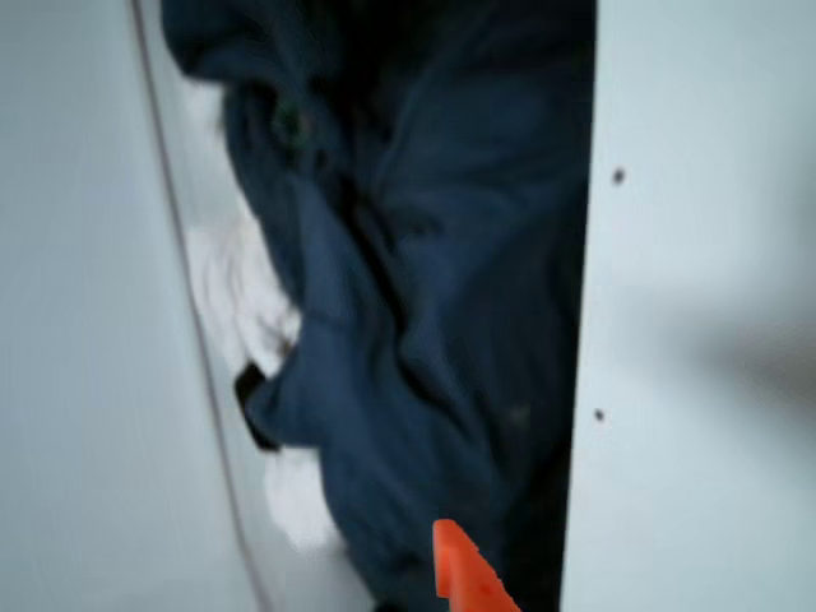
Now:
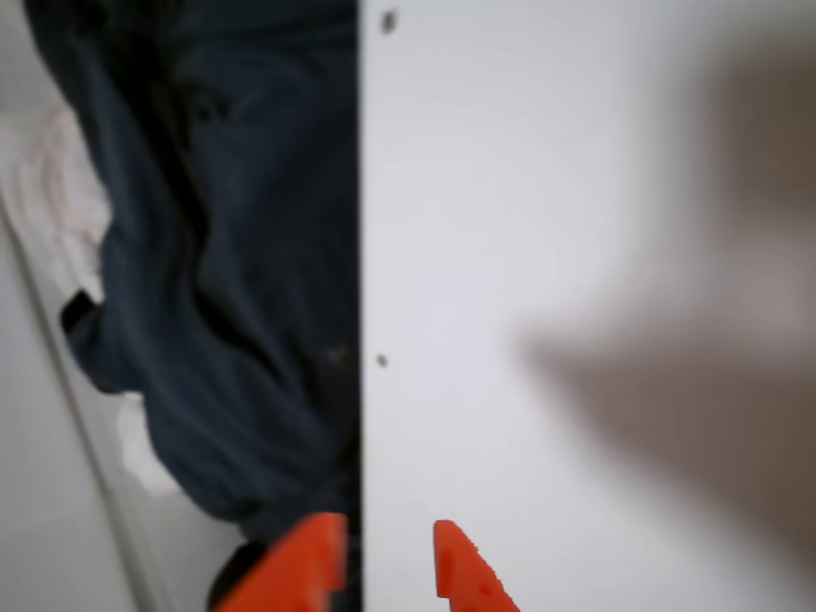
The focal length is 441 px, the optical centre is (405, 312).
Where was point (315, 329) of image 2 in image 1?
[502, 392]
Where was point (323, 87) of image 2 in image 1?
[518, 206]
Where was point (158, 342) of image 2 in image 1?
[356, 404]
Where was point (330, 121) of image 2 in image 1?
[524, 230]
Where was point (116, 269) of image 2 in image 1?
[320, 345]
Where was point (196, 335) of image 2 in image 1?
[392, 398]
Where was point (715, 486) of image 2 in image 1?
out of view
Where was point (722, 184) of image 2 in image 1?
out of view
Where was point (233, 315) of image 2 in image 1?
[430, 381]
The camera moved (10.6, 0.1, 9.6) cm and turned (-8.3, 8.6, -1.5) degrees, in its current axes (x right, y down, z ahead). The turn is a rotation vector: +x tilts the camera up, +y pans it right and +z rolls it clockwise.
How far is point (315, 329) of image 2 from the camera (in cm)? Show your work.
Match in image 1: (502, 392)
Lens distortion: small
Without the rotation = (502, 392) rotated by (8.3, -8.6, 1.5) degrees = (432, 328)
Shift in x = 432 - 315 = 117 px
Pixels from centre = 432 - 405 = 27 px
Depth = (focal length × move right - pixels from centre × move ahead) / shift = (441 × 10.6 - 27 × 9.6) / 117 = (4674.6 - 259.2) / 117 = 4415.4 / 117 = 37.7 cm
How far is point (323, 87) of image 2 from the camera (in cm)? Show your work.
Match in image 1: (518, 206)
Lens distortion: small
Without the rotation = (518, 206) rotated by (8.3, -8.6, 1.5) degrees = (457, 142)
Shift in x = 457 - 323 = 134 px
Pixels from centre = 457 - 405 = 52 px
Depth = (focal length × move right - pixels from centre × move ahead) / shift = (441 × 10.6 - 52 × 9.6) / 134 = (4674.6 - 499.2) / 134 = 4175.4 / 134 = 31.2 cm
